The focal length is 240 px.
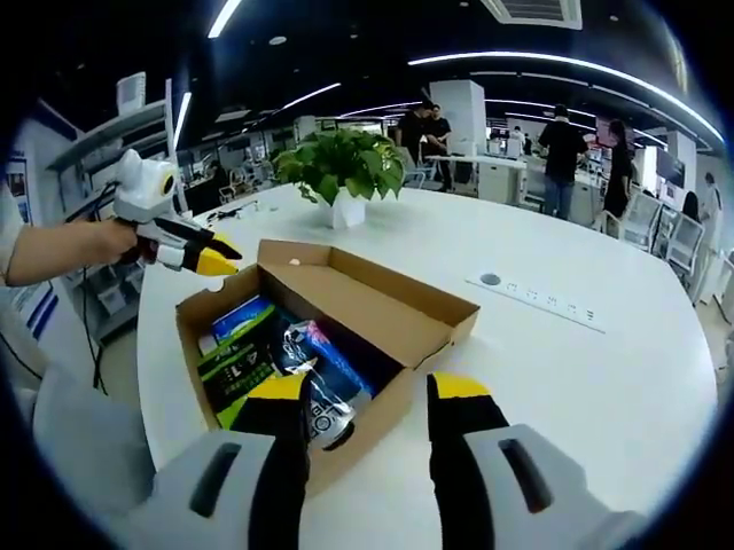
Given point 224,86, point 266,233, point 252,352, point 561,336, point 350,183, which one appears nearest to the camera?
point 252,352

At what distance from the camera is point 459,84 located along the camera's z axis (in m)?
3.821

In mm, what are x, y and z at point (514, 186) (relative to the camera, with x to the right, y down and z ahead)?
(1867, -1078, 2527)

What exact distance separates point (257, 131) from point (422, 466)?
7204 millimetres

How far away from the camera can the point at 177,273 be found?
0.574 meters

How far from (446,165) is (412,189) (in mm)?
2974

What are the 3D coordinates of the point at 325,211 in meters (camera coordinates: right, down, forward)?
(-0.127, -0.180, 0.707)

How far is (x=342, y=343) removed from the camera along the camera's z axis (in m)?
0.233

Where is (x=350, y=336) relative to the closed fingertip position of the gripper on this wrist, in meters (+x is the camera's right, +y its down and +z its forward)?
(-0.027, 0.006, 0.092)

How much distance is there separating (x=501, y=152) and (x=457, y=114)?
1.313m

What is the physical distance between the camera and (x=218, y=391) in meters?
0.173

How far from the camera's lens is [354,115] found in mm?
5436

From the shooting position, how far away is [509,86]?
364.2 centimetres

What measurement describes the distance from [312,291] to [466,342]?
0.214 meters

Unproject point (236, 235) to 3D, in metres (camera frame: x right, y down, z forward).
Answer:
(-0.474, -0.129, 0.782)

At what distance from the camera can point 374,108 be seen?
5147 millimetres

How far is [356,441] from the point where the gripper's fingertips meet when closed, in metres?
0.078

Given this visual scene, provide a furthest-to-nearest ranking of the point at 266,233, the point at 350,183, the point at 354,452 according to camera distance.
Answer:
1. the point at 266,233
2. the point at 350,183
3. the point at 354,452

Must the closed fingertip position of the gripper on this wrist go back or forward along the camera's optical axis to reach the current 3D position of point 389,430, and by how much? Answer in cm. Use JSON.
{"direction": "forward", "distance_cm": 7.1}

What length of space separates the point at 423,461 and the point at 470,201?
0.929m

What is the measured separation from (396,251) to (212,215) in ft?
3.786

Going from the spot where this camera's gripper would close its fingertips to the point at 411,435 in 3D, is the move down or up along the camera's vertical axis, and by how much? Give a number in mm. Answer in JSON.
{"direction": "down", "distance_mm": 109}

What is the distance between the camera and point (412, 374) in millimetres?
174

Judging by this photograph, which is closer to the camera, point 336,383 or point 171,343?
point 336,383

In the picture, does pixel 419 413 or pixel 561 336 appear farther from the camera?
pixel 561 336

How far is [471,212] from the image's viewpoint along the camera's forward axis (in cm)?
76.5

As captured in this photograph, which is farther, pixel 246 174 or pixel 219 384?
pixel 246 174
